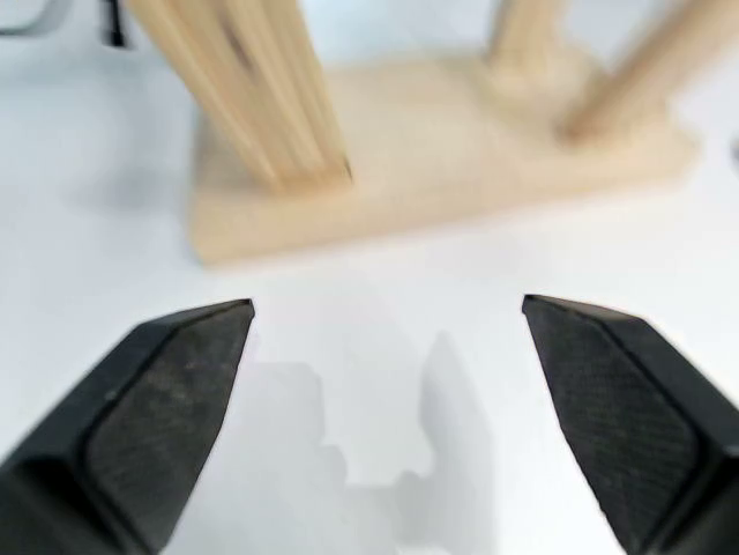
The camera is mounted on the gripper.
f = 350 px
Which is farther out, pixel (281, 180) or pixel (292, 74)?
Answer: Depth comparison of pixel (281, 180) and pixel (292, 74): the farther is pixel (281, 180).
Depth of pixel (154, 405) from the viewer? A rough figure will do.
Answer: The camera is separated from pixel (154, 405) by 0.06 meters.
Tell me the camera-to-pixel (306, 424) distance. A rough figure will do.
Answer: From the lens, pixel (306, 424) is about 0.12 meters away.
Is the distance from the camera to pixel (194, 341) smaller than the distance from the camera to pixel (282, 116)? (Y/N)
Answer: Y
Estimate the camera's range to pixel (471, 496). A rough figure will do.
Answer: Pixel (471, 496) lies at roughly 0.11 meters from the camera.
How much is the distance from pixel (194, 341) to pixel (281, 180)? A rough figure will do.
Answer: Between pixel (194, 341) and pixel (281, 180), the distance is 0.11 meters.
